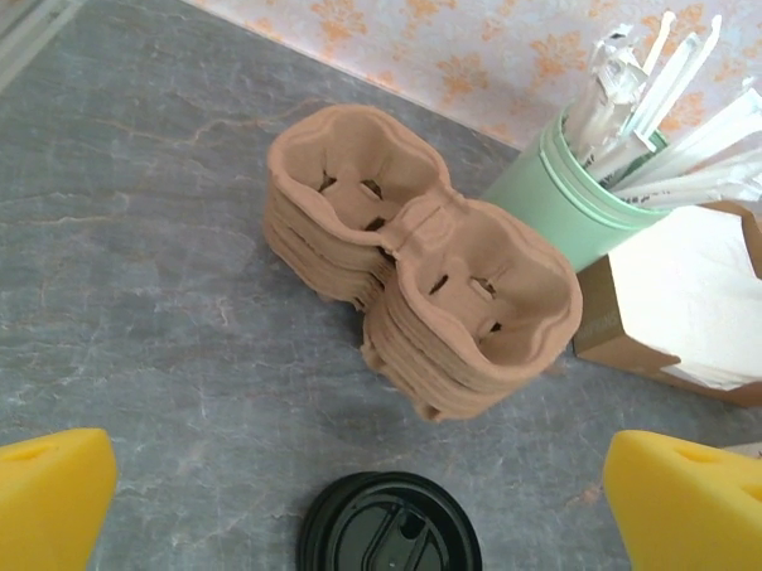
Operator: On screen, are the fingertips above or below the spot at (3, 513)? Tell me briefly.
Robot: In the photo, the fingertips are above the spot at (3, 513).
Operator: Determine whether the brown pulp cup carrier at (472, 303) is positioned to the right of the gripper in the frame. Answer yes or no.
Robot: Yes.
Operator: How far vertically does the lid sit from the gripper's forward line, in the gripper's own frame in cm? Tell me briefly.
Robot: Around 17.4 cm down, I think.
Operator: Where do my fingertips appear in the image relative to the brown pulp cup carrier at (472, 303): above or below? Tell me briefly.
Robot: The fingertips appear below the brown pulp cup carrier at (472, 303) in the image.
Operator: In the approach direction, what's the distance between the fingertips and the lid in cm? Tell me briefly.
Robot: The lid: 11.7 cm.
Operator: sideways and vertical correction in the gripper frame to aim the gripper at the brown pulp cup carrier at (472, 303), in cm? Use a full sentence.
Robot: Move the gripper 7.5 cm to the right and 9.2 cm down.
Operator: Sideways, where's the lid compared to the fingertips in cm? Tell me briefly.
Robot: It's 0.9 cm to the right.
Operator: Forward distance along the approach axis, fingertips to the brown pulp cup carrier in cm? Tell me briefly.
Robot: 22.0 cm from the fingertips.
